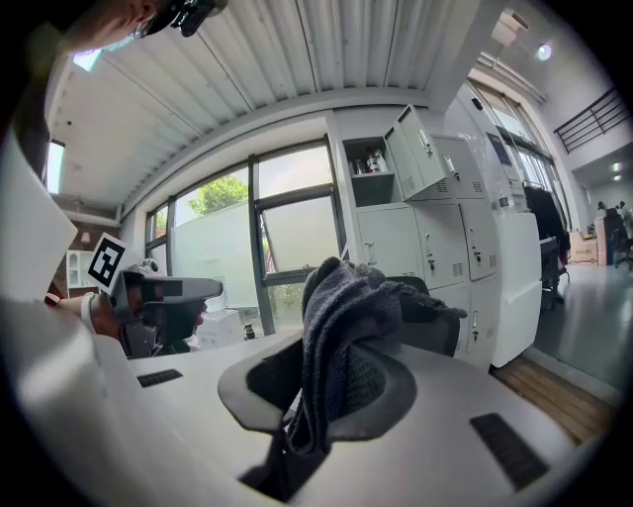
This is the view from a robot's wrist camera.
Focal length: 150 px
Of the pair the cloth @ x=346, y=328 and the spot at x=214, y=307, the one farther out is the spot at x=214, y=307.
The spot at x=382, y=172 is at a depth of 786 millimetres.
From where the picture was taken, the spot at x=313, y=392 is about 77 millimetres away.
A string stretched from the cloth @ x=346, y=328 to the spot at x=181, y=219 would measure 2939 millimetres.
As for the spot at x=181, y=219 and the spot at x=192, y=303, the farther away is the spot at x=181, y=219.
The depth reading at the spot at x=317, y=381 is 77 millimetres.
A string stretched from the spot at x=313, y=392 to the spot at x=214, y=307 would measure 1436 millimetres.
